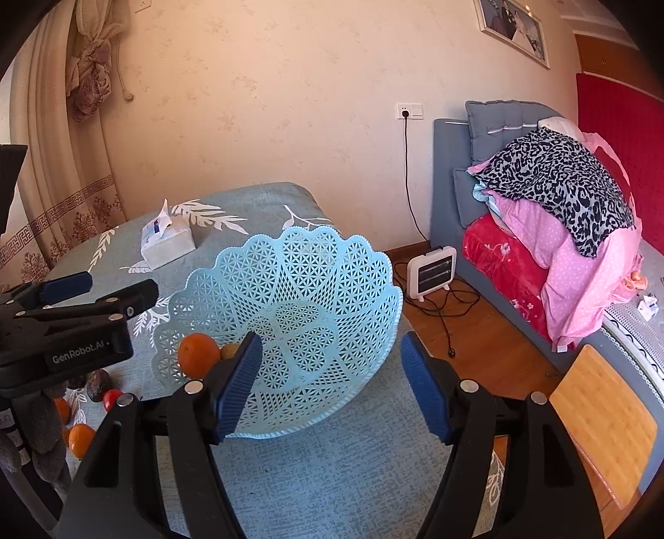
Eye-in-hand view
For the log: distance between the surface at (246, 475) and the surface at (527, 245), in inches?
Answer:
49.0 in.
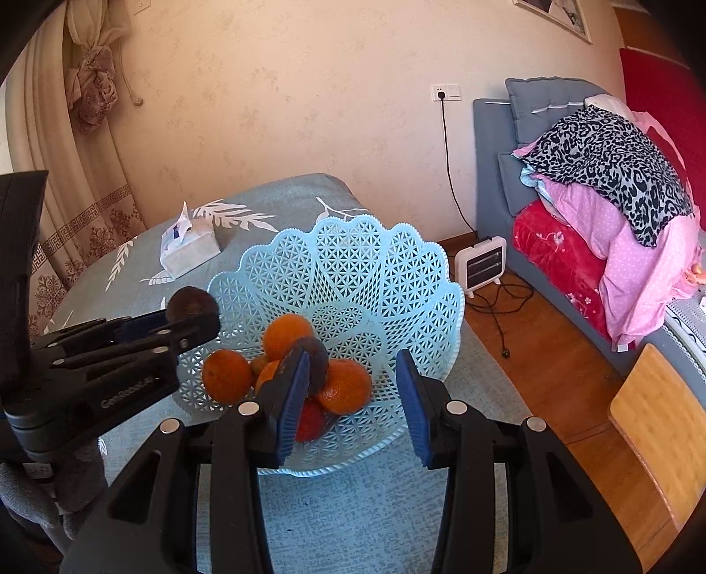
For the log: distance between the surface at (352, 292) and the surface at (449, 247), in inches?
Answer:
56.2 in.
